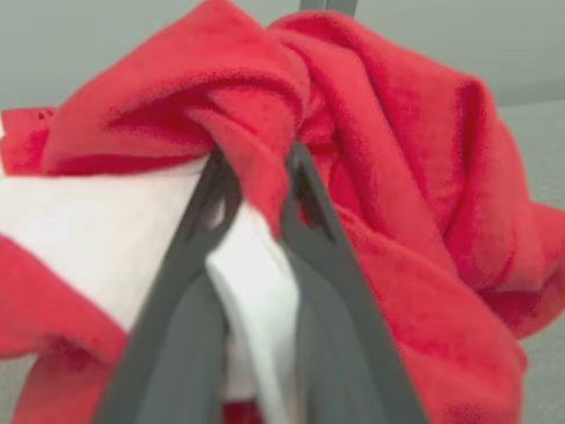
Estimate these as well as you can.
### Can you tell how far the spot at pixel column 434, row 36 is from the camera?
roughly 73.0 cm

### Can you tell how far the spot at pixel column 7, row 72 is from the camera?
roughly 62.4 cm

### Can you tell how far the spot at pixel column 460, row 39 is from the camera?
roughly 74.4 cm

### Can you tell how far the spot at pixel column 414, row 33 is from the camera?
roughly 71.8 cm

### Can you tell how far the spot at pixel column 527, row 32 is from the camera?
roughly 76.0 cm

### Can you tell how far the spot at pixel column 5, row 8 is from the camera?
roughly 56.2 cm

